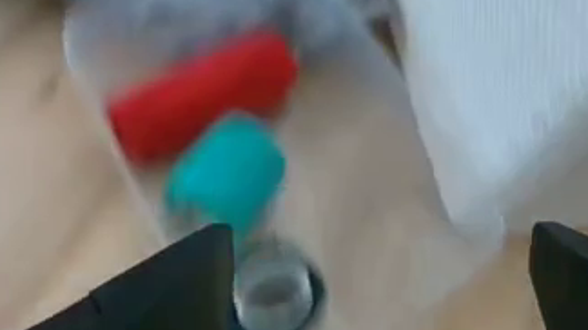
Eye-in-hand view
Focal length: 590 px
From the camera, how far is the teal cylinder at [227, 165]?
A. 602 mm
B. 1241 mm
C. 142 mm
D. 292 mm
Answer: D.
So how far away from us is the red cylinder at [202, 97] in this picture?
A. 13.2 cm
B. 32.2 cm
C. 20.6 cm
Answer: B.
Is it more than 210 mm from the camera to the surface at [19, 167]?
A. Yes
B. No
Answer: A.
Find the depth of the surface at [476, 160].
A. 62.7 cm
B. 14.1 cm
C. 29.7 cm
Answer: C.
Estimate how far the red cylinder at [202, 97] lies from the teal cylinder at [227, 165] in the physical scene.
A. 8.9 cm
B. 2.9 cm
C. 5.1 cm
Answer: C.
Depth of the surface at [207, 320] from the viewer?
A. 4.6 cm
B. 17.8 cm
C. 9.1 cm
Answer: C.
